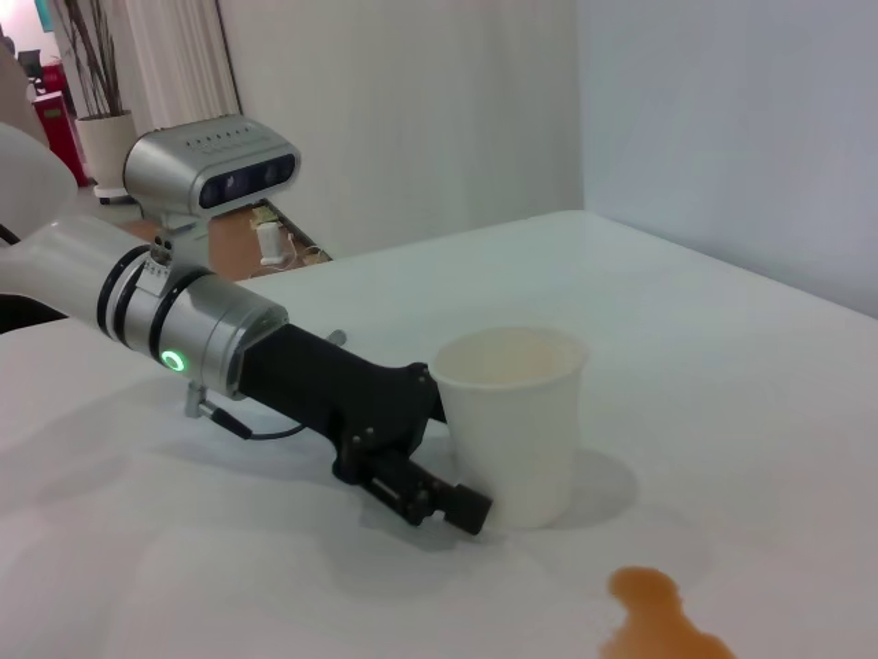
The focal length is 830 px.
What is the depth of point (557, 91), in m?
1.177
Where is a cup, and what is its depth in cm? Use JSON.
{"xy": [511, 420], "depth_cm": 35.9}
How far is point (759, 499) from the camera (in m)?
0.399
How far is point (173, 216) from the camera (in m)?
0.389
